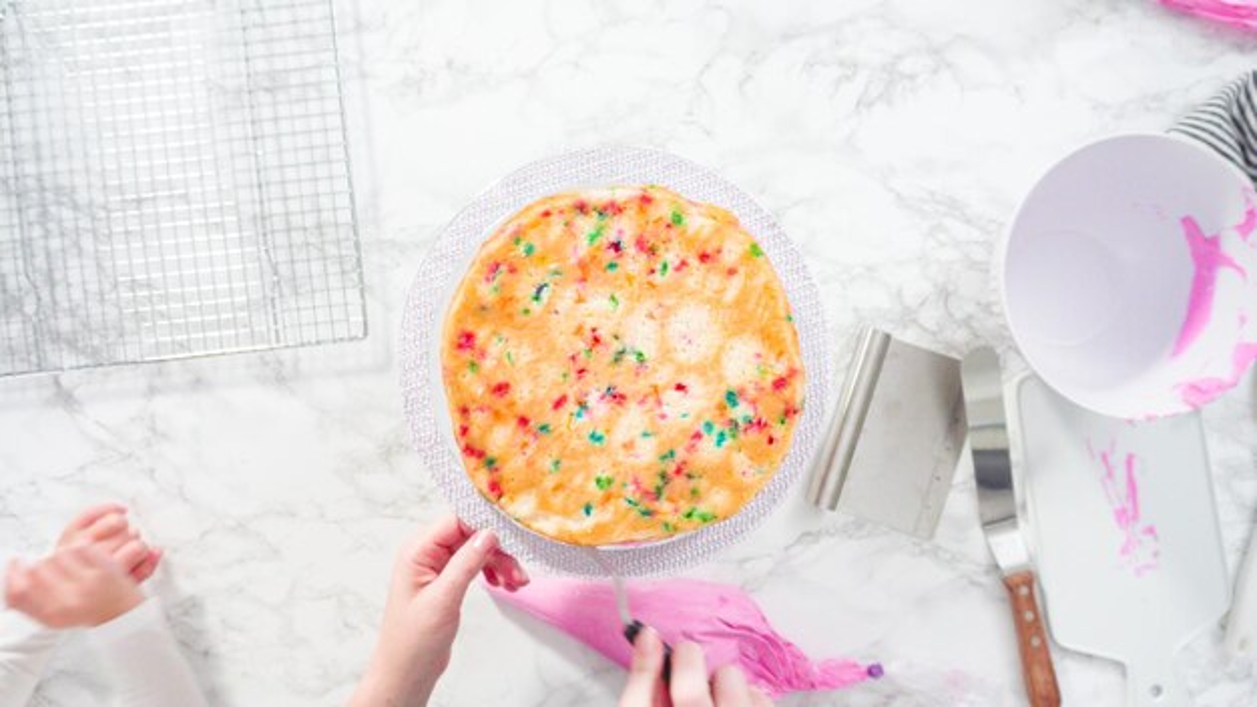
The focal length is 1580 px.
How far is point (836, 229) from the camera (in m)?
1.035
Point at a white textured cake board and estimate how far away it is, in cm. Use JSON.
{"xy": [450, 276], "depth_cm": 92.1}
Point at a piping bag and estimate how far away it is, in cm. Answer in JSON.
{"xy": [687, 619], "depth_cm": 101.4}
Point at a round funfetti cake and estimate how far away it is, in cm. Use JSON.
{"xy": [619, 364], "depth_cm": 88.5}
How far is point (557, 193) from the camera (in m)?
0.912
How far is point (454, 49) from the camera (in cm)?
103.0
